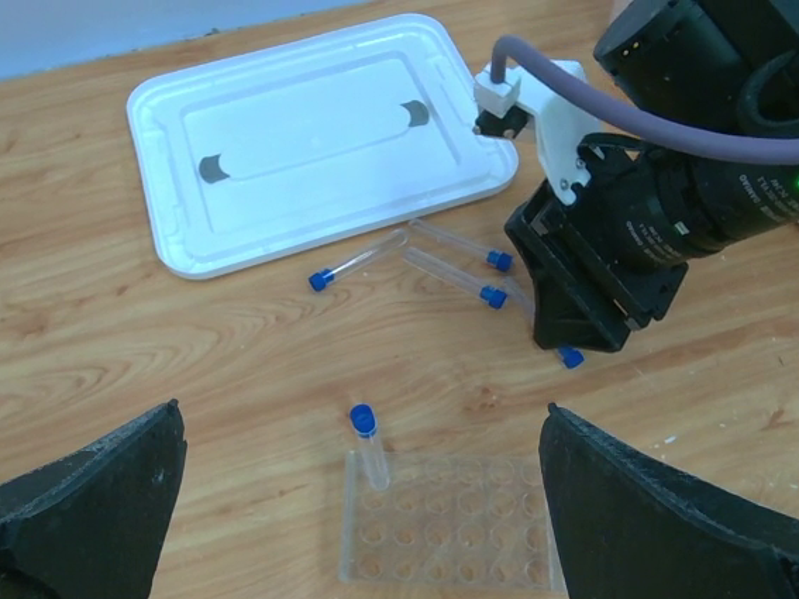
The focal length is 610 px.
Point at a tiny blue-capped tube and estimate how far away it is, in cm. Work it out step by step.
Location: (326, 275)
Edge pixels: (310, 286), (407, 234)
Span in pixels = √((407 - 310)² + (286 - 234)²) = 110 px
Real span ≈ 8.8 cm
Distance from the camera = focal length × real span / span in pixels = 610 × 8.8 / 110 = 48.8 cm
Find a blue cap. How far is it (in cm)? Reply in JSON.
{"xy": [364, 422], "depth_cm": 32.8}
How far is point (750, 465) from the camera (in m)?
0.395
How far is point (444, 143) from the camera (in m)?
0.514
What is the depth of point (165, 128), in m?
0.527
